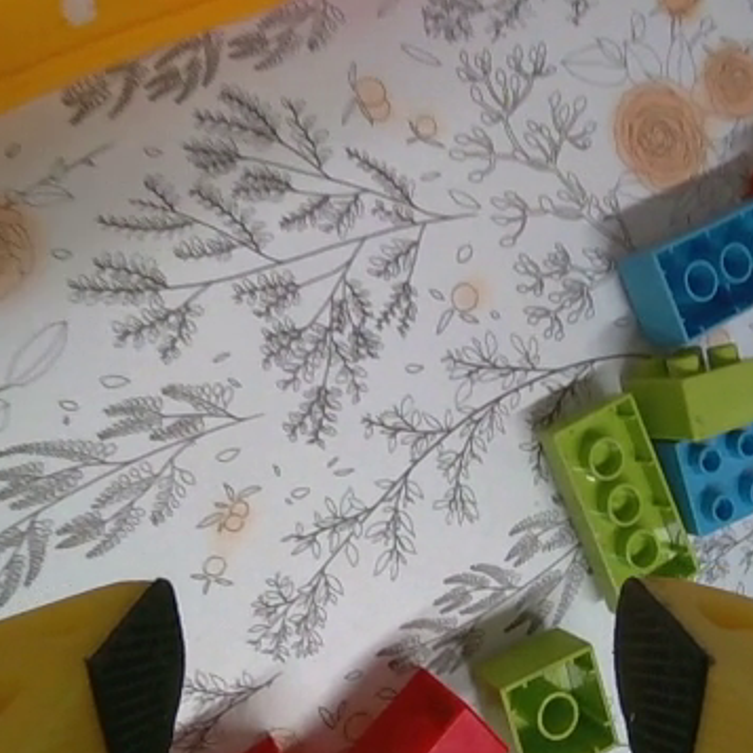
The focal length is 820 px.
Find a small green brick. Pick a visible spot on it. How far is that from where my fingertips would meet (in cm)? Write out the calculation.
Where the fingertips would meet: at (398, 618), depth ~ 9.4 cm
Small green brick: at (549, 705), depth ~ 24.1 cm
Ahead = object depth - fingertip depth = 24.1 - 9.4 = 14.7 cm
Right of the fingertips ~ 4.7 cm
Down from the fingertips ~ 8.0 cm
Total distance = sqrt(ahead**2 + right**2 + down**2) = sqrt(14.7**2 + 4.7**2 + 8.0**2) = 17.4 cm
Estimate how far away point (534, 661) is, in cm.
23.8
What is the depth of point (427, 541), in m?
0.248
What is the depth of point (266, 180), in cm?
24.0
